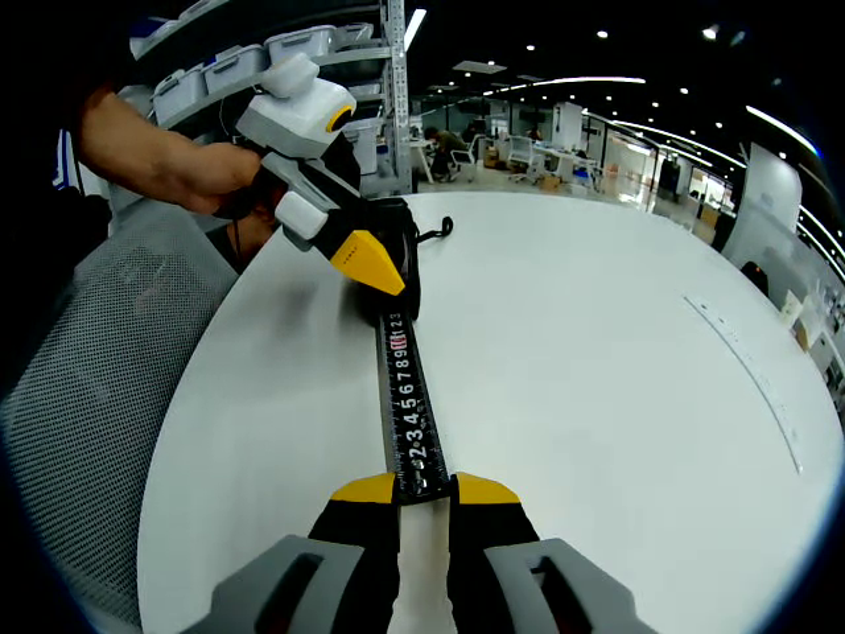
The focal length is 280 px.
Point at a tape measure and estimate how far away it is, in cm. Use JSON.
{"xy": [412, 441], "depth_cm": 12.3}
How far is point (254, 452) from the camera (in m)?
0.131
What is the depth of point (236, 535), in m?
0.092
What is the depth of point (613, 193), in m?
3.610
